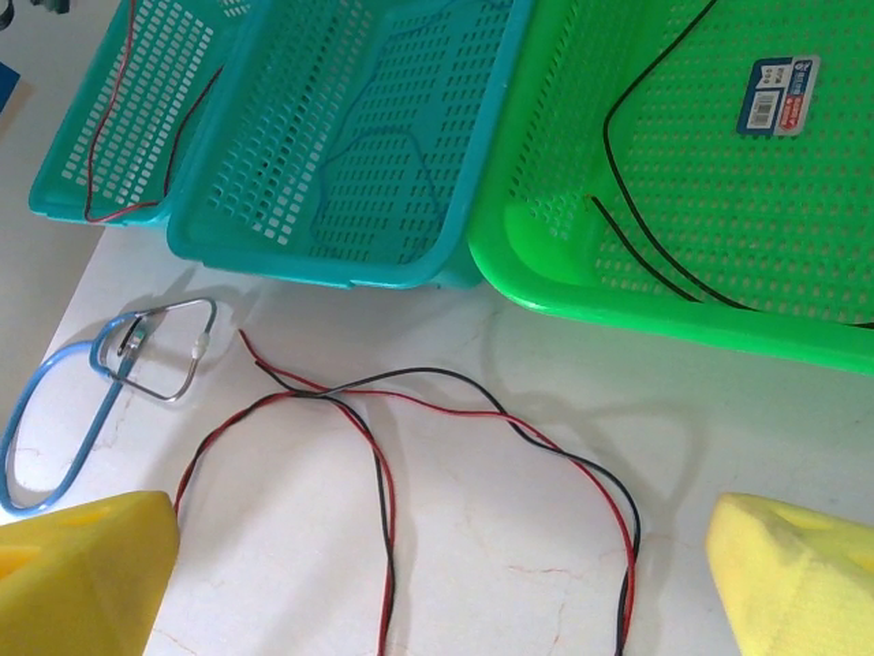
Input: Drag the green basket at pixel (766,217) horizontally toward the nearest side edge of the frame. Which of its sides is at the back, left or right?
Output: left
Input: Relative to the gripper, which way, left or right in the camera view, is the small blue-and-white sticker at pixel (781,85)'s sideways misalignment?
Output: right
